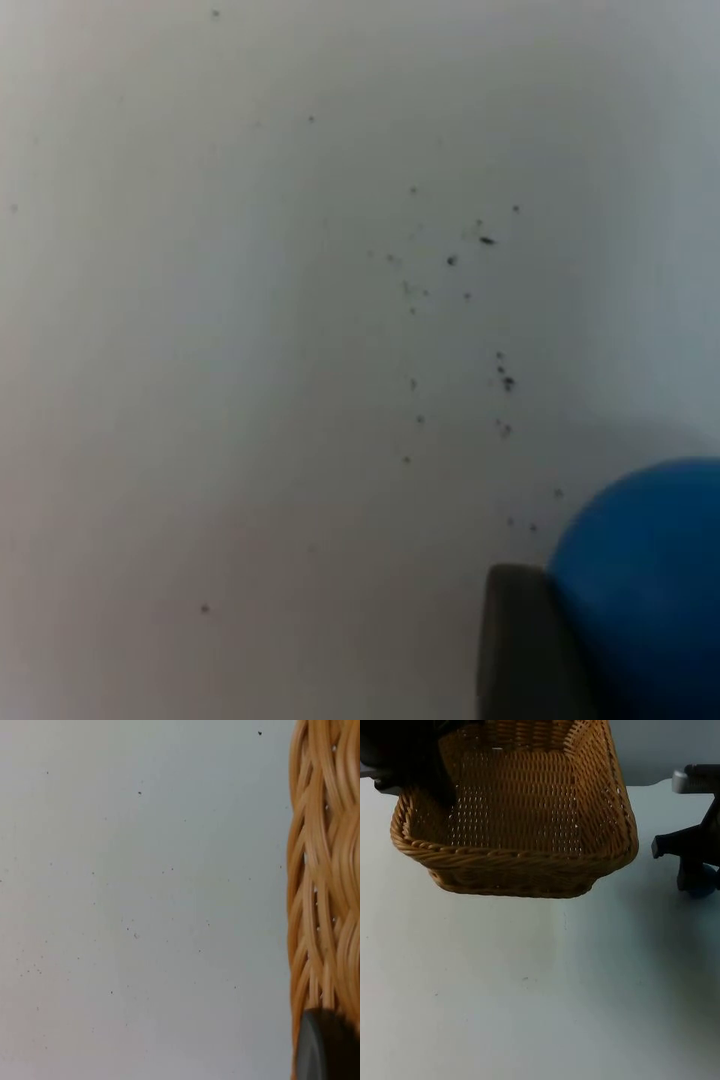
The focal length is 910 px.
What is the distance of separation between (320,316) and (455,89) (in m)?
0.037

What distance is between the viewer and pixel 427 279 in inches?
5.12

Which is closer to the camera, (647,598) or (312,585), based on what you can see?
(647,598)

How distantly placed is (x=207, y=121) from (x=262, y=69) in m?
0.010

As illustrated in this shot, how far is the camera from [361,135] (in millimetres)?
130

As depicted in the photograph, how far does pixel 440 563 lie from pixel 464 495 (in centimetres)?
1.0

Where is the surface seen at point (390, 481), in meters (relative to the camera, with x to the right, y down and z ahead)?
(0.004, 0.018, 0.130)

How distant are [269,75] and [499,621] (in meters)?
0.080

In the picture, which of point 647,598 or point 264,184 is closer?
point 647,598

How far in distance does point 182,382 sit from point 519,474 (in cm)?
5.0

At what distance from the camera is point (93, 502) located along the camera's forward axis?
13.2 cm

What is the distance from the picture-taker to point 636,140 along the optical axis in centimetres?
12.9

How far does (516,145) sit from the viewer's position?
0.130 meters

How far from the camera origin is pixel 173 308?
13.1 centimetres

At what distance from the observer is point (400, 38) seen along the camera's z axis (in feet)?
0.425

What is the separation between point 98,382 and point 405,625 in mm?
56

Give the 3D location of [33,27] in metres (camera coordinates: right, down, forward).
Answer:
(-0.046, -0.047, 0.132)

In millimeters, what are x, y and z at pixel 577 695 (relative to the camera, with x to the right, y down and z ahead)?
(20, 31, 84)

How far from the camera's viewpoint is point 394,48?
0.426ft

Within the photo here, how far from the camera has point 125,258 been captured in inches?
5.17
